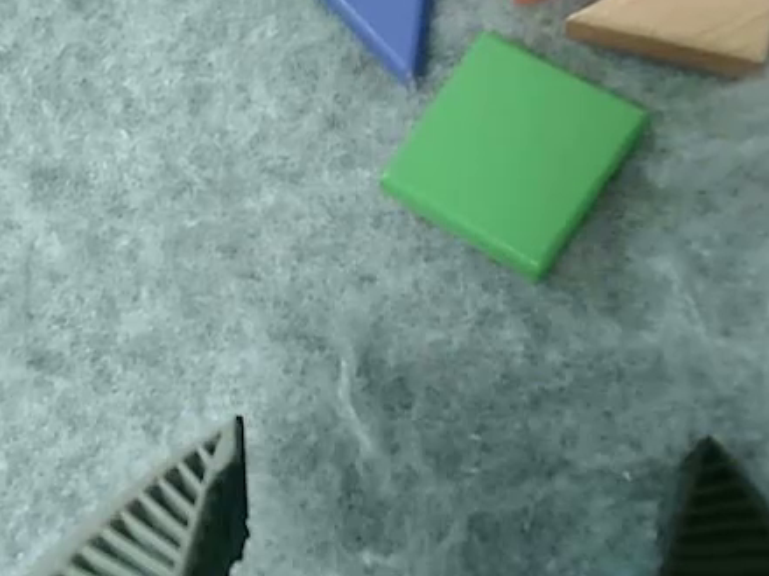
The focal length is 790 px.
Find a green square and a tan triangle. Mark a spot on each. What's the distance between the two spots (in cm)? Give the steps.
Green square: at (508, 158), depth ≈ 14.3 cm
Tan triangle: at (708, 11), depth ≈ 14.0 cm
Gap across the image ≈ 4.3 cm
Depth gap = 14.3 - 14.0 = 0.3 cm
Distance = √(gap across the image² + depth gap²) = √(4.3² + 0.3²) = 4.3 cm
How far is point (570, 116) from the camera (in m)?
0.14
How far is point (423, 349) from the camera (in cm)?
15.1
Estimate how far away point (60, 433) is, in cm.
16.7
